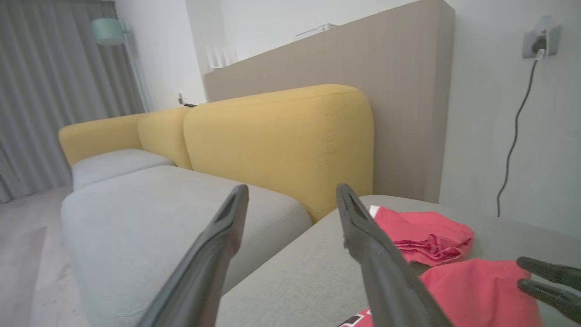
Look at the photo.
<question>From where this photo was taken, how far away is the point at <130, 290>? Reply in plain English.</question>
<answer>The distance between the lens and the point at <130, 290> is 0.409 metres.</answer>
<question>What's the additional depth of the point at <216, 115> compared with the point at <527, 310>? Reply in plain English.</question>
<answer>Subtracting the depth of the point at <527, 310> from that of the point at <216, 115> gives 0.877 metres.</answer>
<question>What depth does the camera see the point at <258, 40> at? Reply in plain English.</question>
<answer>The camera is separated from the point at <258, 40> by 1.486 metres.</answer>
